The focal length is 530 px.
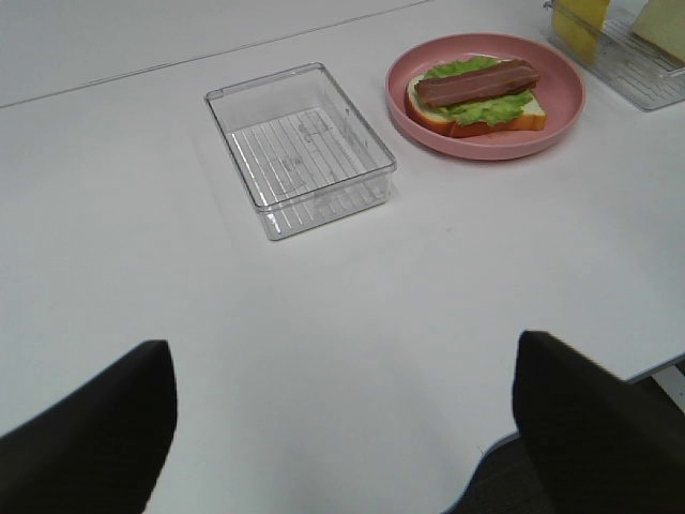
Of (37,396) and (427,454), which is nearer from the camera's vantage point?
(427,454)

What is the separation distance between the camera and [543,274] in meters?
0.438

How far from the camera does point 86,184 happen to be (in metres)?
0.535

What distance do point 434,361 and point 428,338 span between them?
1.9cm

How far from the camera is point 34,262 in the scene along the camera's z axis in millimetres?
470

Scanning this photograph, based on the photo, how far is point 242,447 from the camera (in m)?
0.355

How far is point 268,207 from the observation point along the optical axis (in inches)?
17.31

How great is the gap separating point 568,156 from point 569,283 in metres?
0.161

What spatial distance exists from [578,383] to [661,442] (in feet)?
0.064

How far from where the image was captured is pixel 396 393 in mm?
375

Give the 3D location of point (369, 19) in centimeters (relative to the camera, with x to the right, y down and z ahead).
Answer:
(4.0, -29.7, 73.7)

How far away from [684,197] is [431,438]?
335 mm

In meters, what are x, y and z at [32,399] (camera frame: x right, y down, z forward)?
(-0.222, 0.120, 0.384)

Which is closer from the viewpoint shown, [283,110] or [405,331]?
[405,331]

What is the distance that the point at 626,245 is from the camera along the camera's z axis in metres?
0.455

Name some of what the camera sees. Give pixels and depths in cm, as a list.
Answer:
- plate [488, 145]: 51.2 cm

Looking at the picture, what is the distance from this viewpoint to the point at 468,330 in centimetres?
40.6

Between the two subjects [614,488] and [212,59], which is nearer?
[614,488]
